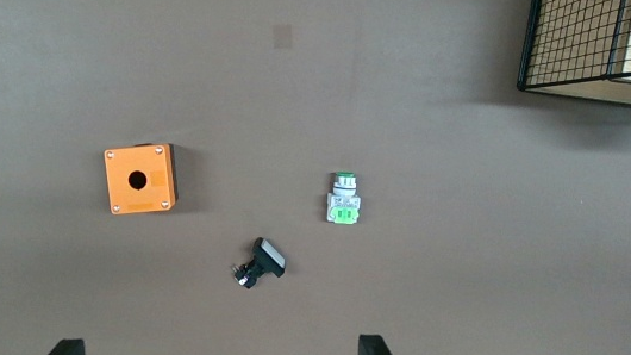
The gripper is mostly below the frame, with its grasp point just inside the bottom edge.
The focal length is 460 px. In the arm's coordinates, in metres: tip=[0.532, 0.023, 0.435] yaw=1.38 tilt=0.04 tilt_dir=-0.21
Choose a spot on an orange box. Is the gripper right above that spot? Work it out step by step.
Orange box: pixel (139, 170)
Where the gripper would land: (246, 179)
Offset right in the image ≈ -0.123 m
Offset up in the image ≈ 0.021 m
Image right, in the arm's axes = (cos(yaw), sin(yaw)) = (cos(1.38), sin(1.38)) = (0.190, 0.982)
Image up, in the arm's axes = (-sin(yaw), cos(yaw)) = (-0.982, 0.190)
Move = offset right · image right + offset up · image up = -0.123 · (0.190, 0.982) + 0.021 · (-0.982, 0.190) = (-0.044, -0.117) m
New position = tip + move = (0.532, 0.023) + (-0.044, -0.117) = (0.488, -0.094) m
Length of the move = √((-0.044)² + (-0.117)²) = 0.125 m
Lined up (within 0.02 m)? 0.125 ≥ 0.02, so no
